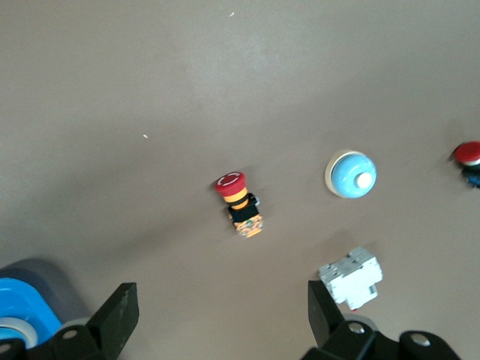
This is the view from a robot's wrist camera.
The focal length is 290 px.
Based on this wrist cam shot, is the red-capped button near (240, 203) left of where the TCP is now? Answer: no
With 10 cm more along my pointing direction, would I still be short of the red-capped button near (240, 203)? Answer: yes
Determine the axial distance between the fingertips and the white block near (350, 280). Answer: Estimated 23.0 cm.
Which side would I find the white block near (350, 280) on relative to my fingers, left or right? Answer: Right, no doubt.
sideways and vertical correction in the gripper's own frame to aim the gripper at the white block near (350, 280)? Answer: The gripper should go 16.7 cm to the right and 10.7 cm down.
